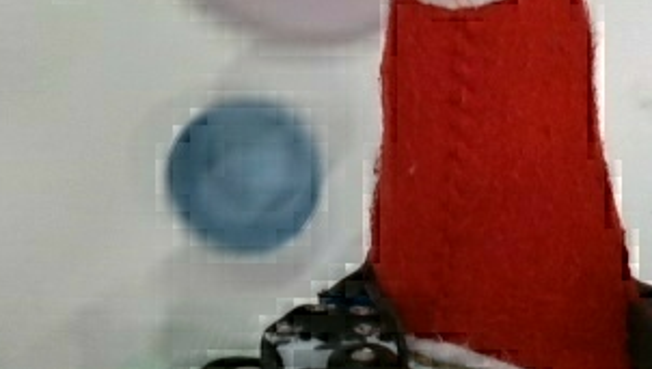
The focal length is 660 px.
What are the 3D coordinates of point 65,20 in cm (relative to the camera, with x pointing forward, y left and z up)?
(49.1, 18.7, 11.9)

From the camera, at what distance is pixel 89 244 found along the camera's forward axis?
0.48 meters

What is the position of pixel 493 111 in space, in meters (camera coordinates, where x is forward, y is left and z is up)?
(0.135, -0.034, 0.015)

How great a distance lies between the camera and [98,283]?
0.47 metres

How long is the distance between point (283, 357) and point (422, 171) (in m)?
0.05

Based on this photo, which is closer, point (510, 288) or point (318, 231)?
point (510, 288)

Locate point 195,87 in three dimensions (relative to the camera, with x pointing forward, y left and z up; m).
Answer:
(0.480, 0.093, 0.069)

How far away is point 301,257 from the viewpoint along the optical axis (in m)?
0.46

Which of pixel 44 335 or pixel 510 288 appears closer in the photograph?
pixel 510 288

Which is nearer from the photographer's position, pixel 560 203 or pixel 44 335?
pixel 560 203

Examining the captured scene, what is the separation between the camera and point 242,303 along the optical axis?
464mm

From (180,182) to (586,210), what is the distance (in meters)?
0.37

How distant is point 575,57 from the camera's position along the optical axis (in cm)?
13.7

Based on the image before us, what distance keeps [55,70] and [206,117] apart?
0.373ft

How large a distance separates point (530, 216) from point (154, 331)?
14.91 inches

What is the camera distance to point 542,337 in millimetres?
139

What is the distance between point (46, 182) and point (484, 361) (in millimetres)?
413

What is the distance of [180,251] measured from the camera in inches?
18.56

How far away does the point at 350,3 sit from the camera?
479 millimetres

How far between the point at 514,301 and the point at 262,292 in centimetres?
34.0

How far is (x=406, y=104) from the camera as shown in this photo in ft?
0.46
